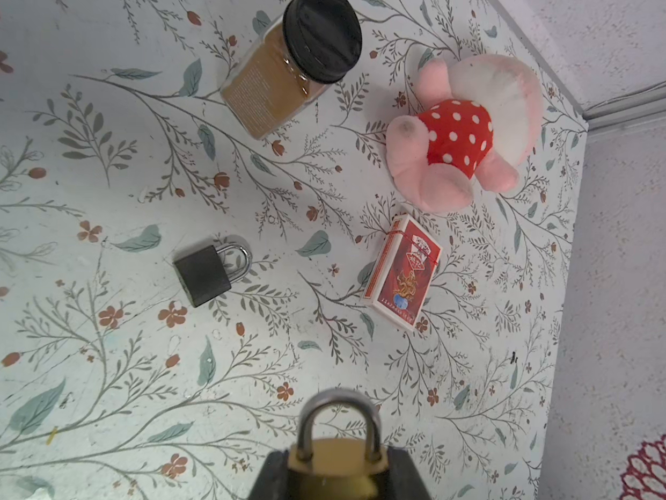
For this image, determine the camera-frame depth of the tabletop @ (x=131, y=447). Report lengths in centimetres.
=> The distance from the camera to the tabletop @ (x=131, y=447) is 22.8 cm.
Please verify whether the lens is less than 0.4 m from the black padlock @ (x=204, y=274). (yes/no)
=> Yes.
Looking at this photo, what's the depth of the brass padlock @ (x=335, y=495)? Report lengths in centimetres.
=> The range from the camera to the brass padlock @ (x=335, y=495) is 7.3 cm.
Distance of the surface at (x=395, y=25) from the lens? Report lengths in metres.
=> Seen from the camera, the surface at (x=395, y=25) lies at a depth of 0.366 m.
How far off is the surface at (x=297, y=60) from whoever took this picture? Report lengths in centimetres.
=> In camera coordinates, the surface at (x=297, y=60) has a depth of 19.3 cm.
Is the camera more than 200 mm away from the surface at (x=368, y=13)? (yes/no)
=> Yes.
